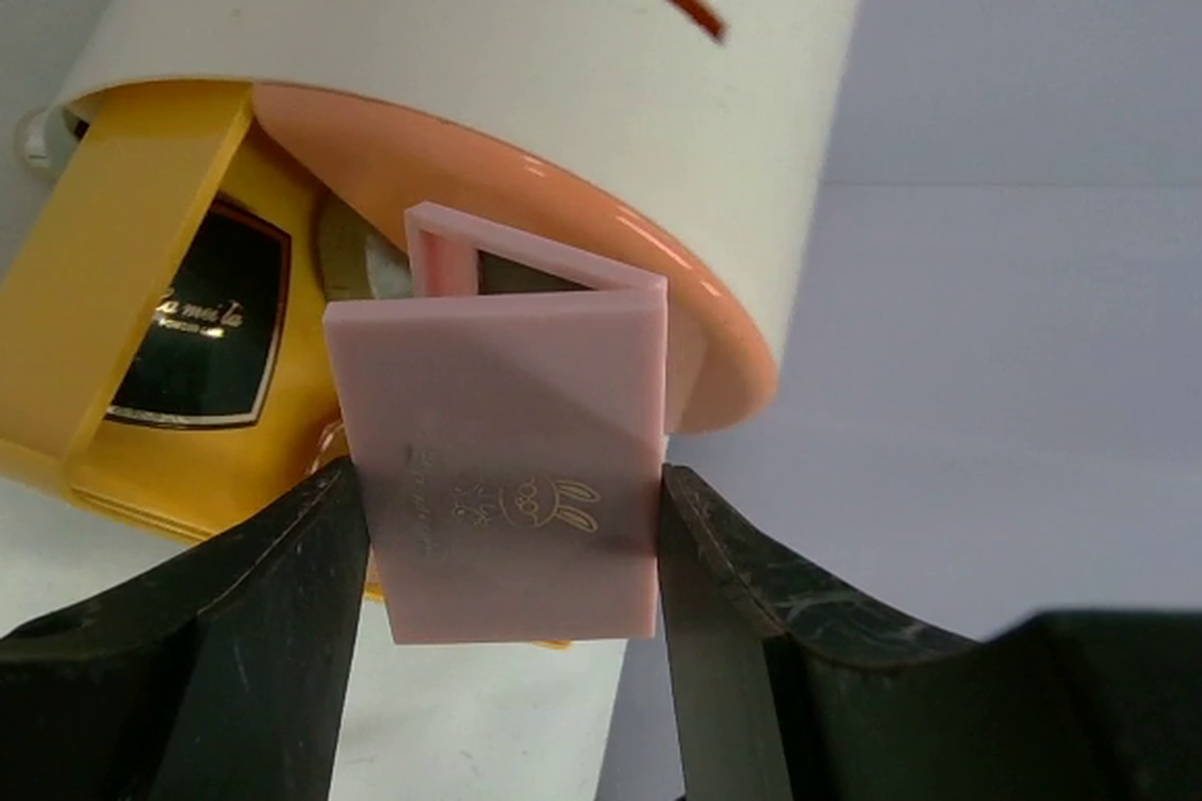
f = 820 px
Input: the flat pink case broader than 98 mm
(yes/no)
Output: no
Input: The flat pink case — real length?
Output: 80 mm
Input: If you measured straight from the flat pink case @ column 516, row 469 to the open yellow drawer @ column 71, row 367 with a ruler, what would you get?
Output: 94 mm
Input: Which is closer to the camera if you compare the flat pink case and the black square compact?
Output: the flat pink case
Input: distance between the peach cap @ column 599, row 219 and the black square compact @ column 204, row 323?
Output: 122 mm
